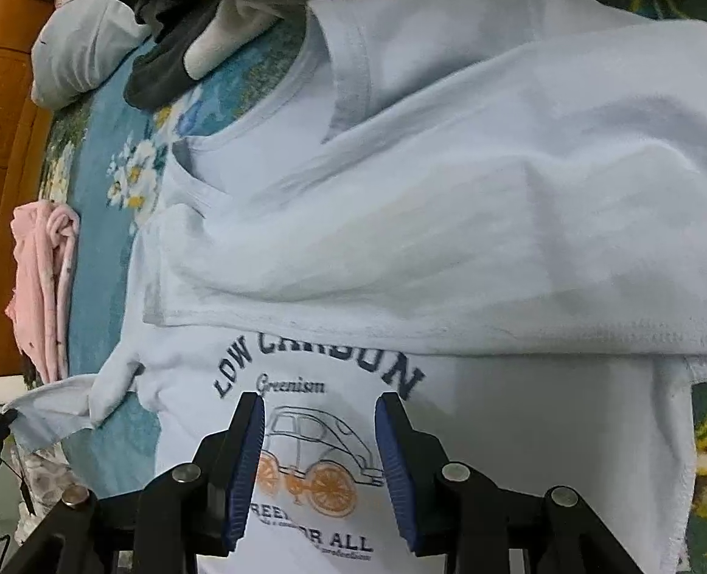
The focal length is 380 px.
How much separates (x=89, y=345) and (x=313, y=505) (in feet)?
1.355

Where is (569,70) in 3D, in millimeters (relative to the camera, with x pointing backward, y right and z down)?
(-96, 75, -74)

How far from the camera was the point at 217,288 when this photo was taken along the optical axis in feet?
0.639

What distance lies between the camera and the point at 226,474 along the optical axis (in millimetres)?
75

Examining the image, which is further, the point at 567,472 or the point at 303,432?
the point at 303,432

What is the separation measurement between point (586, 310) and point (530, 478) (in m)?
0.062

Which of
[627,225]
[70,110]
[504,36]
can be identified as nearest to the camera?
[627,225]

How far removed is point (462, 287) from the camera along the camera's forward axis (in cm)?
12.3

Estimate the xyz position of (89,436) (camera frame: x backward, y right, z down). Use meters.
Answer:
(-0.409, -0.378, 0.216)

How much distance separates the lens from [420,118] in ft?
0.432

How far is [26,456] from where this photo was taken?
550 mm

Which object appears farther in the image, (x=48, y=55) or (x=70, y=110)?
(x=70, y=110)

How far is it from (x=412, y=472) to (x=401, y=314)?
0.069 meters

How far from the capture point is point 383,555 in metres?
0.135

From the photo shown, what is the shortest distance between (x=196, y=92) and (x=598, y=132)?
29.5cm

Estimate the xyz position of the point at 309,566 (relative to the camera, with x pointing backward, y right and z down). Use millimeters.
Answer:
(-161, -20, 152)

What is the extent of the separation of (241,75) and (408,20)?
16.0 cm

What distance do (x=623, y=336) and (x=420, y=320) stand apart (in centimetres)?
7.3

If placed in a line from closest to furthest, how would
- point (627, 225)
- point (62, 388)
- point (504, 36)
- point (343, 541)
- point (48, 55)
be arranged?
point (627, 225) < point (504, 36) < point (343, 541) < point (62, 388) < point (48, 55)

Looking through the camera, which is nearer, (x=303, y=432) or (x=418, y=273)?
(x=418, y=273)

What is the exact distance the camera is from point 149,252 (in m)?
0.251

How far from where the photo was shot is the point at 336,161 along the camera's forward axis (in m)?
0.157

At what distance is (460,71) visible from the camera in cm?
11.7
